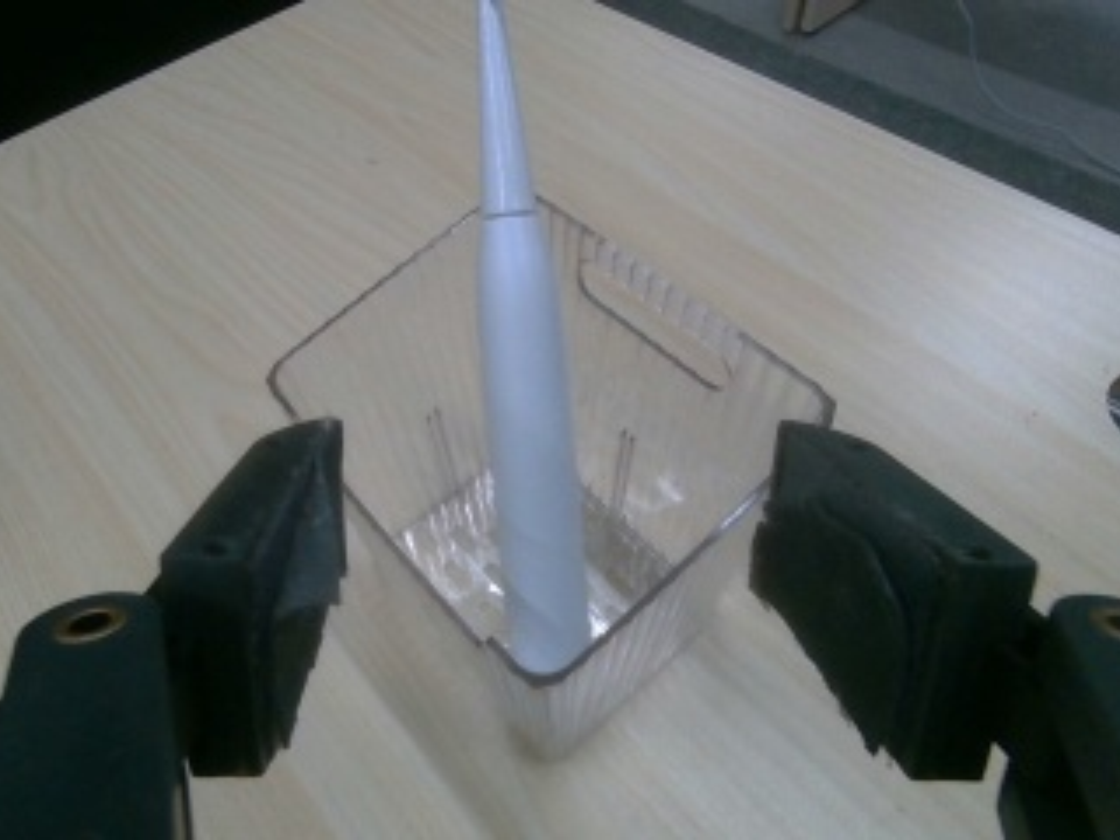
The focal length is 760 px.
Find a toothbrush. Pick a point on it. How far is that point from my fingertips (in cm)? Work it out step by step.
Where the fingertips would meet: at (545, 464), depth ≈ 11.2 cm
Toothbrush: at (526, 404), depth ≈ 20.7 cm
Ahead = object depth - fingertip depth = 20.7 - 11.2 = 9.5 cm
Right of the fingertips ≈ 0.2 cm
Down from the fingertips ≈ -1.1 cm
Straight-line distance = √(ahead² + right² + down²) = √(9.5² + 0.2² + (-1.1)²) = 9.6 cm
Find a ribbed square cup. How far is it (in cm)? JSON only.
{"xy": [691, 421], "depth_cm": 21.1}
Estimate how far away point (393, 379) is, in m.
0.231
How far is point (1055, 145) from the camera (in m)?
1.191
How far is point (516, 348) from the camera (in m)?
0.206
